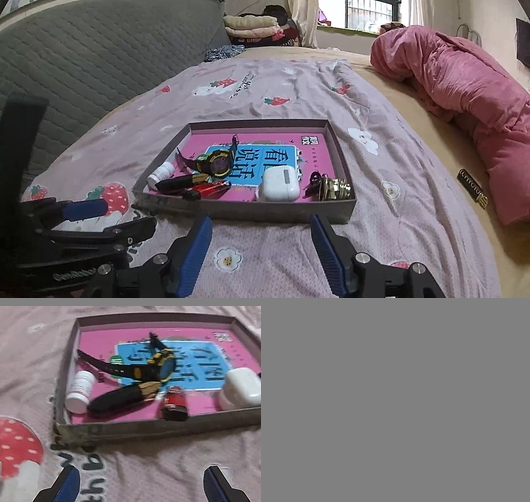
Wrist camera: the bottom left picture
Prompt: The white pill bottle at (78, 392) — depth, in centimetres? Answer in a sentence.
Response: In this image, the depth of the white pill bottle at (78, 392) is roughly 21.6cm.

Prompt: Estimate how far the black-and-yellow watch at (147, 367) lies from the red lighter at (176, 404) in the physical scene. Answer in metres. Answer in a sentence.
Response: A straight line from the red lighter at (176, 404) to the black-and-yellow watch at (147, 367) would be 0.068m long.

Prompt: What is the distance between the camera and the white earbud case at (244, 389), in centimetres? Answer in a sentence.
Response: Along the camera's viewing axis, the white earbud case at (244, 389) is 21.6cm out.

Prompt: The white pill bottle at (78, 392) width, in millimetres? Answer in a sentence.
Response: To fit around the white pill bottle at (78, 392), the fingers should spread 23mm.

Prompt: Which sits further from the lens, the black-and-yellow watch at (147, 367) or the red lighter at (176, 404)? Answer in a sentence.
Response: Ranking the red lighter at (176, 404) and the black-and-yellow watch at (147, 367) by depth, the farther comes out as the black-and-yellow watch.

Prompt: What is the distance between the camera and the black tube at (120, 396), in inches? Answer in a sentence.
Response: In camera coordinates, the black tube at (120, 396) has a depth of 8.7in.

